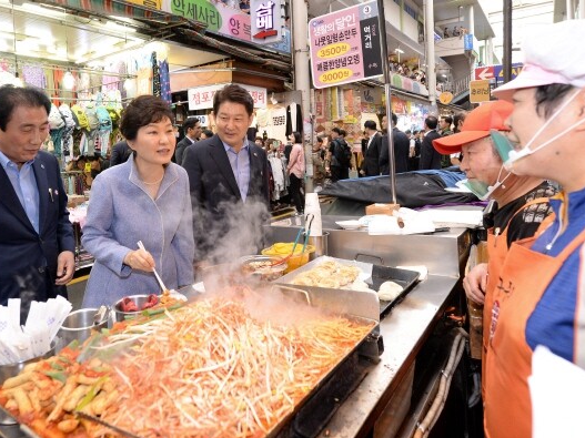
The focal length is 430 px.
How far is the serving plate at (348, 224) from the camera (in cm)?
338.9
